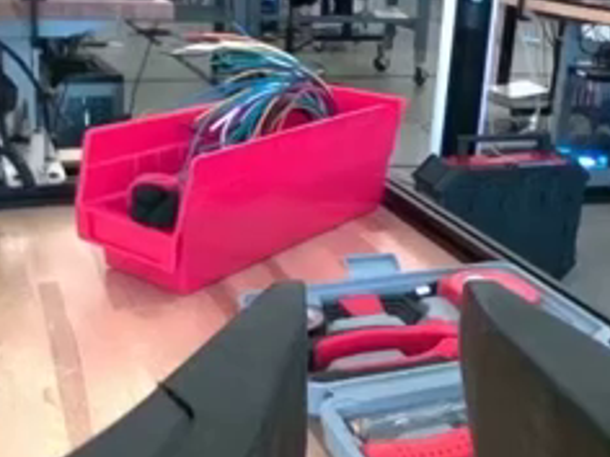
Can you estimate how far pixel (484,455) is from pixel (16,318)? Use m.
About 0.474 m apart.
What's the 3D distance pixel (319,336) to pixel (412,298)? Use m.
About 0.089 m, straight-line.
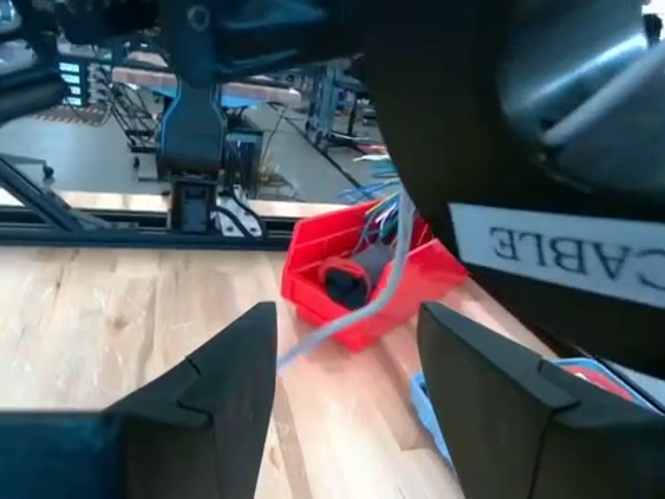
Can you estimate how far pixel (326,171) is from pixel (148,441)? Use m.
About 3.669 m apart.
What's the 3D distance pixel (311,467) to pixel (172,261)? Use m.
About 0.296 m, straight-line.
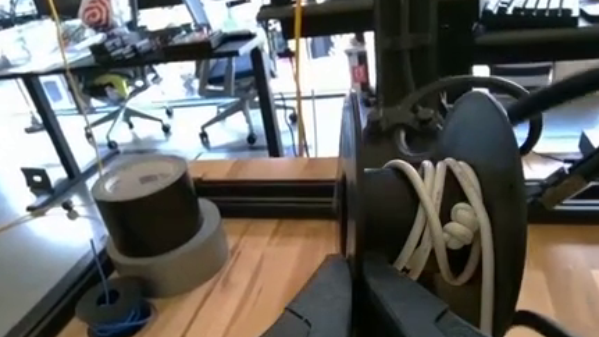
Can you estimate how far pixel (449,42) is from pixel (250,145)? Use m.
About 2.198 m apart.
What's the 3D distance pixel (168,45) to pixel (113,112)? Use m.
About 1.759 m, straight-line.
